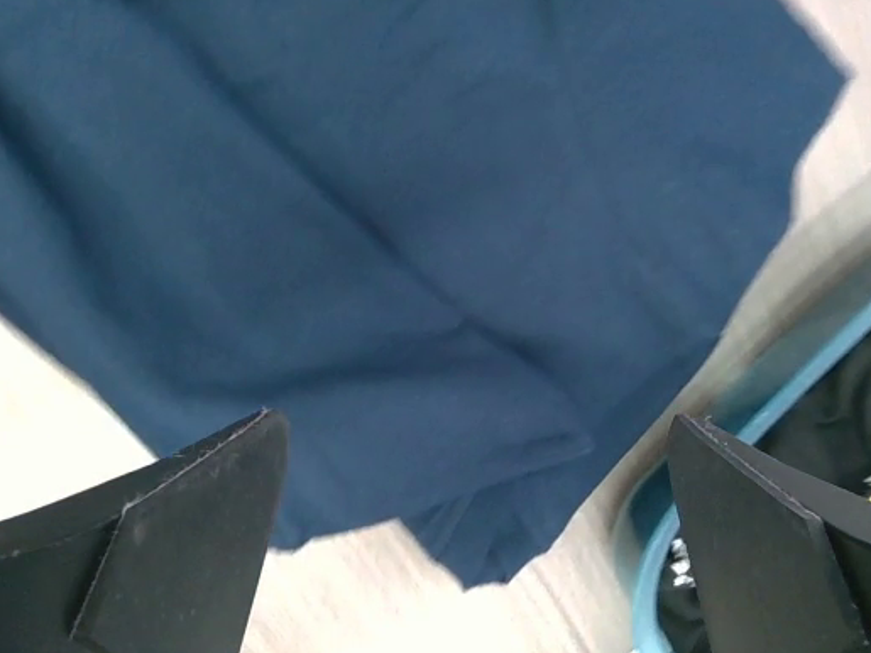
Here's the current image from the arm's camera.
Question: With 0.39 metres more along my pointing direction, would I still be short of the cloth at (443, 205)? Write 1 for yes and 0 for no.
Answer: 0

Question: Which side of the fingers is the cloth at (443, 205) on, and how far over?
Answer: Left by 0.018 metres.

